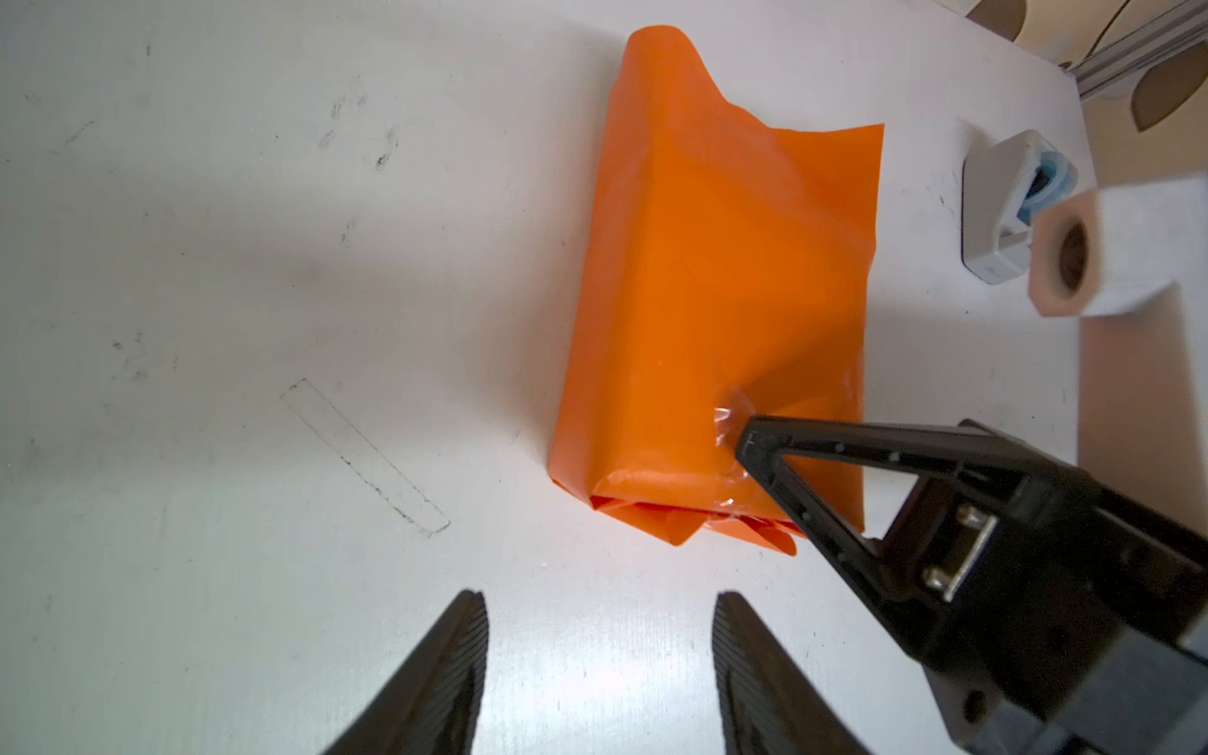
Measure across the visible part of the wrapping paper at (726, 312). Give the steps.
Actual size ≈ 22.2 cm
Endpoints: (689, 539), (759, 119)
Apparent size = √((759 − 689)² + (539 − 119)²) = 426 px
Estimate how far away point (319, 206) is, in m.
0.20
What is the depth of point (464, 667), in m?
0.08
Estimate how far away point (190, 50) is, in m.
0.19
